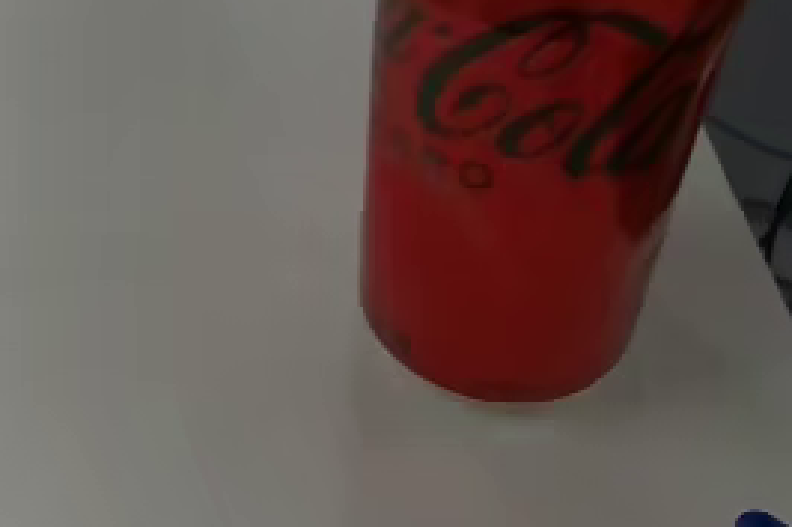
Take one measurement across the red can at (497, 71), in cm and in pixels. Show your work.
Actual size ≈ 6.2 cm
Endpoints: (375, 29), (693, 139)
Size in the image = √((693 - 375)² + (139 - 29)²) = 336 px
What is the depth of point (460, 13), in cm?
19.4
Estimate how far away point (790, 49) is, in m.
1.616
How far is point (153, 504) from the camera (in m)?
0.251
